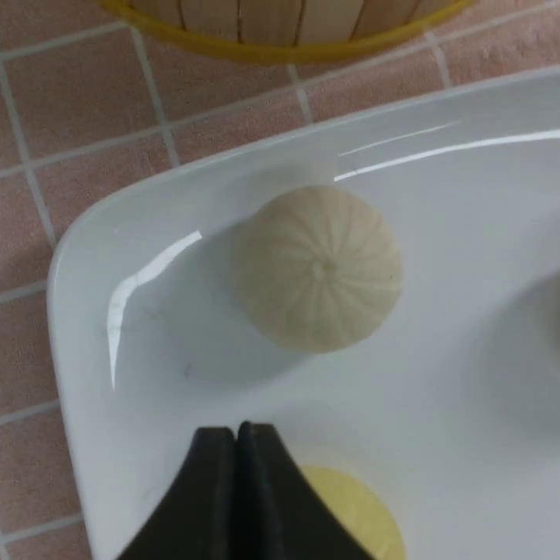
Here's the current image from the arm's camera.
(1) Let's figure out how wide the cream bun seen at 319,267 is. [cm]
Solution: around 4.9cm
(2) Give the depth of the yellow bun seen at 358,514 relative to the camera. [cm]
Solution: around 20.1cm
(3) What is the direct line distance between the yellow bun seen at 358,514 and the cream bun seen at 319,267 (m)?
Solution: around 0.072m
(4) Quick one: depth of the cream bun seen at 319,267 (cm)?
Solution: around 19.2cm
